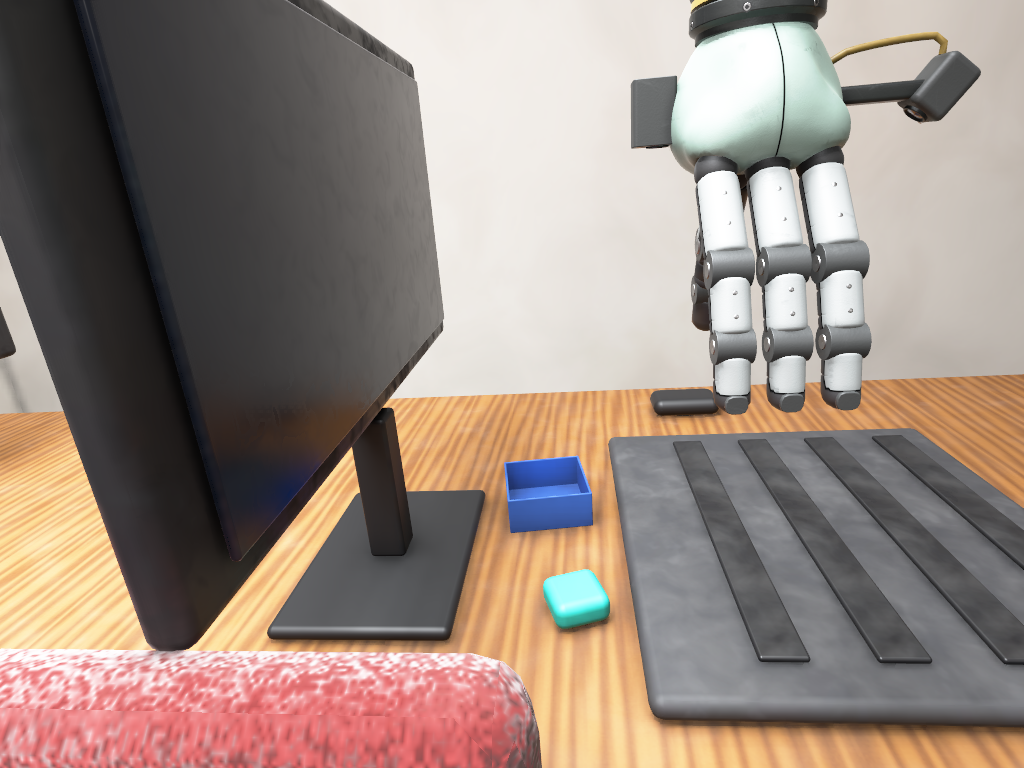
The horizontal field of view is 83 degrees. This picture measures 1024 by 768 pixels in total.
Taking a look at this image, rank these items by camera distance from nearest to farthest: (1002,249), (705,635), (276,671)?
(276,671)
(705,635)
(1002,249)

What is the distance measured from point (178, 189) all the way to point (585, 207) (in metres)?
1.733

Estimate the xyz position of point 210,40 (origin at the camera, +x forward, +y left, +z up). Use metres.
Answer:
(0.313, 0.163, 0.186)

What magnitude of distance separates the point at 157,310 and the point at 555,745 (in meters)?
0.397

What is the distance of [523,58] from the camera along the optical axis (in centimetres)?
176.6

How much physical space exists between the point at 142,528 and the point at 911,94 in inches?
16.19

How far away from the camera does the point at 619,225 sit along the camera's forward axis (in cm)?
190.7

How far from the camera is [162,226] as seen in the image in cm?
27.0

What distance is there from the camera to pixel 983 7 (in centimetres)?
162.4

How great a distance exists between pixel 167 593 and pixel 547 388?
73.40 inches

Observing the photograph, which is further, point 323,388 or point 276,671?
point 323,388

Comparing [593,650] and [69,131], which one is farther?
[593,650]

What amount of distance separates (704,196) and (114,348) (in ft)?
0.880

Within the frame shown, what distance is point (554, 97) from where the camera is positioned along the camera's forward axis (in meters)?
1.795

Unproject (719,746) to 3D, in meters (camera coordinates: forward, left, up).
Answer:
(0.422, -0.151, -0.264)

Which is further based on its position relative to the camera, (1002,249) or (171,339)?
(1002,249)

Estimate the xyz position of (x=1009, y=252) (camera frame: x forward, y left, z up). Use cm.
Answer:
(183.2, -157.4, 41.6)

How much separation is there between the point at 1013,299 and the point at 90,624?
2.482 meters

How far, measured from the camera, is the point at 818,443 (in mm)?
793

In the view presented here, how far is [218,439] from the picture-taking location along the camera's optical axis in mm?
306

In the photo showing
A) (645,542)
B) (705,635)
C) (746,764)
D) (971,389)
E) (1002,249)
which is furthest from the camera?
(1002,249)

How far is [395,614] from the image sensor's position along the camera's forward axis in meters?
0.556

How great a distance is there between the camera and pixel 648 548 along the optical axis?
612 mm
